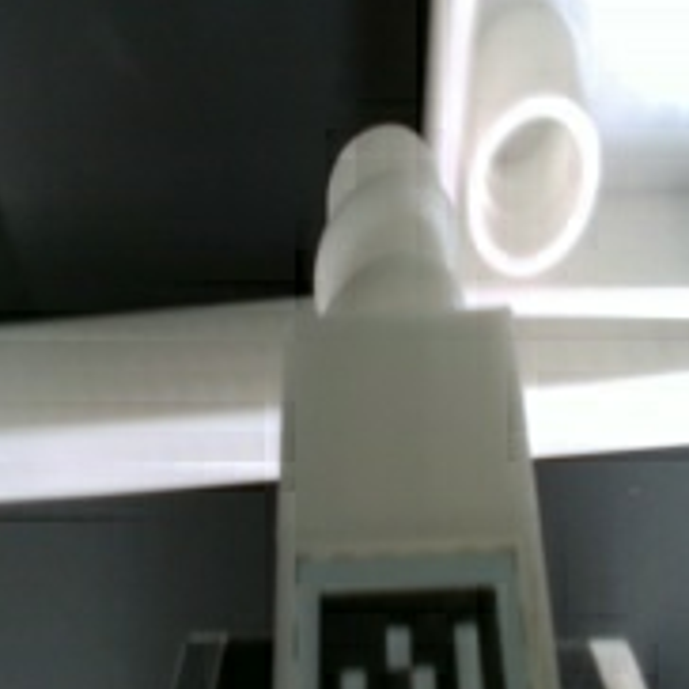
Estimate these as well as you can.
The surface at (x=24, y=637) appears at a camera distance of 0.301 m.
The distance from the camera to the surface at (x=39, y=418) is 0.196 m.
The surface at (x=88, y=183) is at a depth of 0.191 m.
